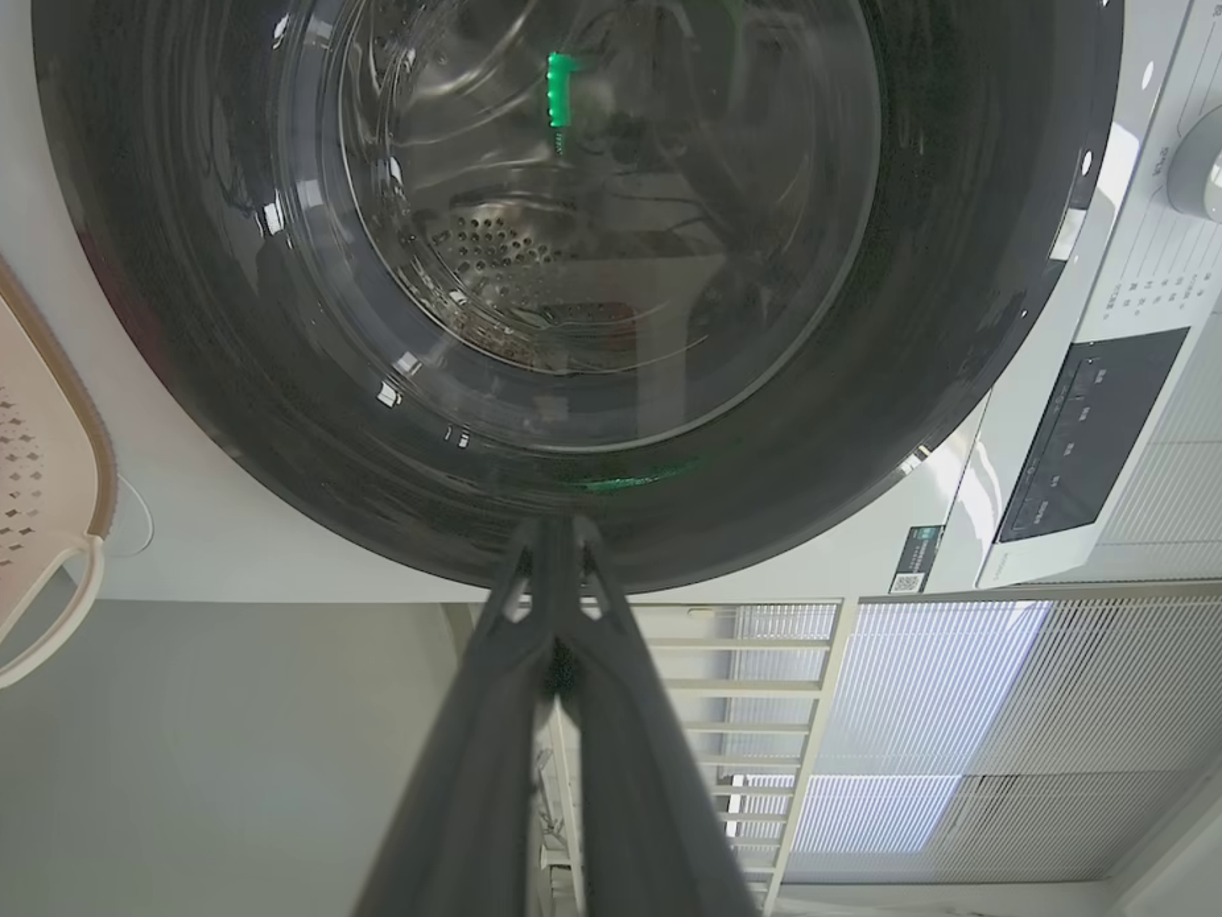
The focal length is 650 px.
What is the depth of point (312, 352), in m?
0.359
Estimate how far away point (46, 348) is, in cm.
39.0
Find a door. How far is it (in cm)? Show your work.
Position in the image: (975, 301)
Edges: (99, 281), (1052, 281)
Span in the image = 1052 - 99 = 953 px
Physical span ≈ 46.9 cm
Distance from the camera = focal length * physical span / span in the image = 650 * 46.9 / 953 = 32.0 cm
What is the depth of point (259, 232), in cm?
32.8
